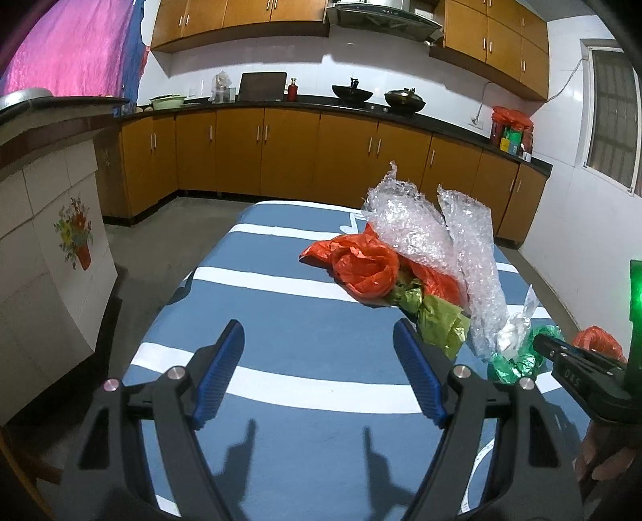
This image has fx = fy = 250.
camera proximity the spot at (185,341) vs the spot at (322,326) = spot at (185,341)
camera proximity the spot at (463,385) vs the spot at (333,463) = spot at (463,385)
camera proximity the spot at (138,146) vs the spot at (277,447) = spot at (277,447)
measured distance the spot at (322,326) to the spot at (189,311) (millimetres) = 137
depth reading for the spot at (189,311) (millimetres) = 224
